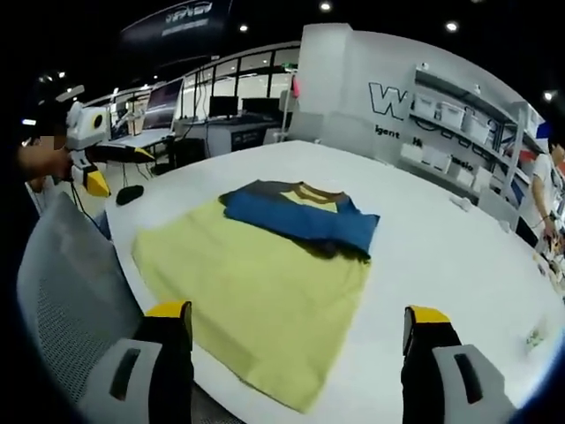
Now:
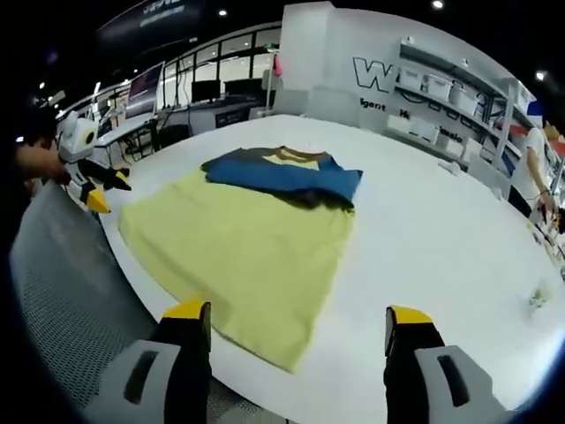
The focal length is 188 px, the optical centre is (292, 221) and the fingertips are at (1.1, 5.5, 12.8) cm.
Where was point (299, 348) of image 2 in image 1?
[312, 394]
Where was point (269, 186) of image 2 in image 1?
[288, 231]
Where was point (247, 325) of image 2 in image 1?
[266, 372]
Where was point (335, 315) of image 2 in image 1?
[348, 364]
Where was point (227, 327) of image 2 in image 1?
[249, 375]
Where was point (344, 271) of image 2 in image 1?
[359, 322]
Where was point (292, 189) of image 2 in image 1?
[311, 237]
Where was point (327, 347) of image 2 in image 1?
[340, 391]
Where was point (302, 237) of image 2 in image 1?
[320, 289]
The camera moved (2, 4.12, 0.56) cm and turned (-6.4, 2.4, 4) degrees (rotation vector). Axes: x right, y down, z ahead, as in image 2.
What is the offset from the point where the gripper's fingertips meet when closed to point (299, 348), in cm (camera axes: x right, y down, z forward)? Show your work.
Same point in image 1: (312, 394)
Lens distortion: too large to triangulate
Depth ≈ 13.7 cm
Right of the camera ≈ 0.6 cm
Down from the camera ≈ 11.2 cm
From the fingertips = (right, down, depth) - fingertips = (0.6, 11.2, 13.7) - (1.1, 5.5, 12.8) = (-0.5, 5.7, 0.9) cm
Is that point where the fingertips would close? no
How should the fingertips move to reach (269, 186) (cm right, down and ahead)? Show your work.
Same point in image 1: (288, 231)
Lens distortion: small
With the camera's turn undone = (288, 231) rotated by (6.4, -2.4, -4) degrees = (280, 211)
Disparity in y = 211 - 186 = 25 px
Pixels from centre = 211 - 221 = -10 px
Depth = (focal length * move down - pixels from centre * move ahead) / disparity = (188 * 4.12 - (-10) * 0.56) / 25 = (774.56 - (-5.6)) / 25 = 780.16 / 25 = 31.2 cm
Right of the camera = (x - centre x) * depth / focal length = (269 - 292) * 31.2 / 188 = -3.8 cm
Down from the camera = (y - centre y) * depth / focal length = (186 - 221) * 31.2 / 188 = -5.8 cm
From the fingertips = (right, down, depth) - fingertips = (-3.8, -5.8, 31.2) - (1.1, 5.5, 12.8) = (-4.9, -11.3, 18.4) cm
Is that point where the fingertips would close? no
